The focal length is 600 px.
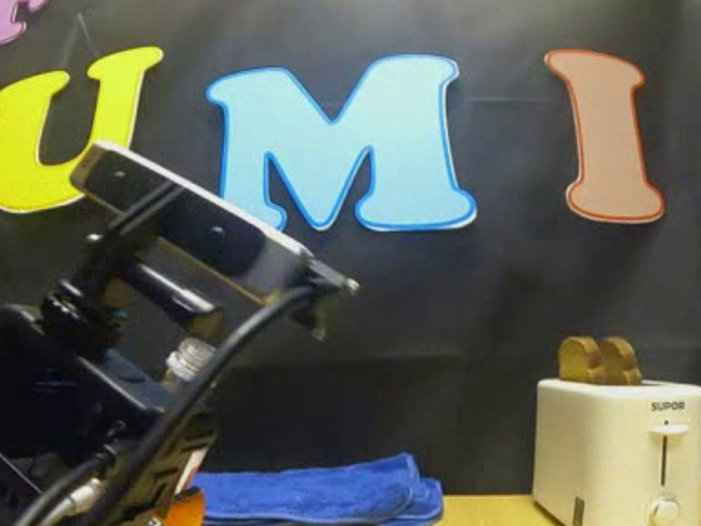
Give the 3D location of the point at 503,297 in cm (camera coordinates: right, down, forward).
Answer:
(19.6, 4.5, 73.2)

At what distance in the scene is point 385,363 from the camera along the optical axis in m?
0.723

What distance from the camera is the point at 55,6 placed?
3.014 ft

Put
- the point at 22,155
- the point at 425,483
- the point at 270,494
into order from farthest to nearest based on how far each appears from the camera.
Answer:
the point at 22,155
the point at 425,483
the point at 270,494

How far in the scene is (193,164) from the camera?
2.647ft

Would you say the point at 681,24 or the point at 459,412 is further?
the point at 681,24

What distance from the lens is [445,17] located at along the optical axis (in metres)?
0.855

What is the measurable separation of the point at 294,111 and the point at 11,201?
44.5 cm

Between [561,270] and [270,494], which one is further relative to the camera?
[561,270]

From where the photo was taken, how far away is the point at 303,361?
28.76 inches

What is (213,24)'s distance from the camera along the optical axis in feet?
2.903

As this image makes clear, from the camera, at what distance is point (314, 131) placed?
0.807 metres

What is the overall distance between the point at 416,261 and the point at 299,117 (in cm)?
29.0

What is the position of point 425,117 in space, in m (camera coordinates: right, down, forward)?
(0.103, -0.238, 0.802)

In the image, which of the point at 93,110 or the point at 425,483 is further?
the point at 93,110

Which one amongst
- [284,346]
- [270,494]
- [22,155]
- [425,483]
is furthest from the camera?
[22,155]

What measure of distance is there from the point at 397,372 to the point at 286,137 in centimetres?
39.8

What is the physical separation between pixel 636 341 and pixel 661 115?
40.4cm

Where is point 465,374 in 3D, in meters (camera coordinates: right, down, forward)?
(0.146, 0.155, 0.713)

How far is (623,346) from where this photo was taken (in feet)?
1.823

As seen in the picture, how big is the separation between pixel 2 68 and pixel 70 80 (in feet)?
0.597

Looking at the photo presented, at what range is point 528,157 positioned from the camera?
0.777 meters

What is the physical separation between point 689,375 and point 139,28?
1.044 m
